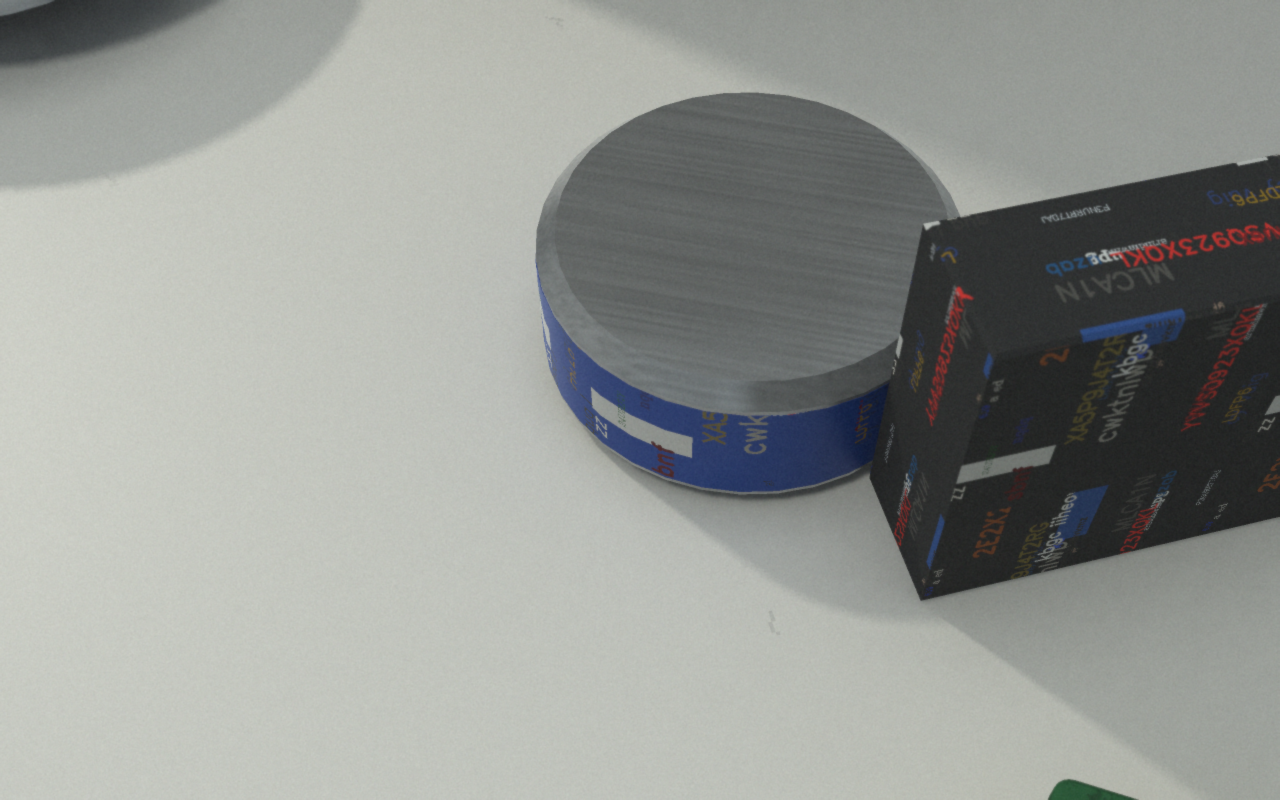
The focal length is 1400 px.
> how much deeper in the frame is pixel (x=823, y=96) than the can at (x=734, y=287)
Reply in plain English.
The offset in depth of pixel (x=823, y=96) relative to the can at (x=734, y=287) is 8.3 cm.
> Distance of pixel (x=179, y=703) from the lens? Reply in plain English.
Along the camera's viewing axis, pixel (x=179, y=703) is 25.3 cm out.
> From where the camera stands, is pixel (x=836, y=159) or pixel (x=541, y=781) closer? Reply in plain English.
In the depth comparison of pixel (x=836, y=159) and pixel (x=541, y=781), the closer one is pixel (x=541, y=781).
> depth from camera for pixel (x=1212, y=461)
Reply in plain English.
Seen from the camera, pixel (x=1212, y=461) lies at a depth of 24.6 cm.
